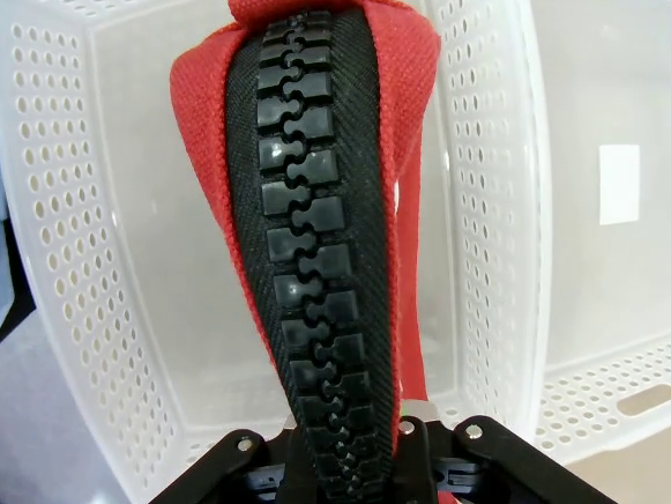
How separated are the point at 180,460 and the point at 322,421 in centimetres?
20.4

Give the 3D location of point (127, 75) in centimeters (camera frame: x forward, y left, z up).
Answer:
(18.9, 10.9, 9.4)

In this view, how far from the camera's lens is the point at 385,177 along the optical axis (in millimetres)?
67

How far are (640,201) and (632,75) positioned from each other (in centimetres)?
8.3

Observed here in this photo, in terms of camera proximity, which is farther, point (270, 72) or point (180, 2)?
point (180, 2)

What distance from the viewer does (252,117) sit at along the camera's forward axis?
0.07 metres

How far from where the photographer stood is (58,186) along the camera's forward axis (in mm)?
160

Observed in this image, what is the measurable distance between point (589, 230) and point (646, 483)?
341 mm

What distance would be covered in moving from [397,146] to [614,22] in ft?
0.78

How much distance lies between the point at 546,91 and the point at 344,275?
8.04 inches

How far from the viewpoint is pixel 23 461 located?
1403 millimetres

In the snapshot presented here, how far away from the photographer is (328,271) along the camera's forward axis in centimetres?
6.6

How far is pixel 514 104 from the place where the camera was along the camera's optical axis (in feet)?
0.46

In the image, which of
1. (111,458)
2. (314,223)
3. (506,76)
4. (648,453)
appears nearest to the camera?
(314,223)

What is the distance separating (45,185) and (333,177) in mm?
156

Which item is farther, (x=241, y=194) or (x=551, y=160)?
(x=551, y=160)

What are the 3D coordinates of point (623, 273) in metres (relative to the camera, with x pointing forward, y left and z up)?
(0.238, -0.196, -0.013)

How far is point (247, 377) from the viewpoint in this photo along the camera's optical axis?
0.791ft

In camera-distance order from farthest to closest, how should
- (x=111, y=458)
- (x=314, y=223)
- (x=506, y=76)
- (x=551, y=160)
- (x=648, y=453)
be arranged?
(x=648, y=453) → (x=551, y=160) → (x=111, y=458) → (x=506, y=76) → (x=314, y=223)

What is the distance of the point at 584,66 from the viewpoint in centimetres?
20.0

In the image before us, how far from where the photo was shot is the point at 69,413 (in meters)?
1.32

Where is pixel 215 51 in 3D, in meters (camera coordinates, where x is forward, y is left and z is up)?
(0.076, 0.024, 0.041)
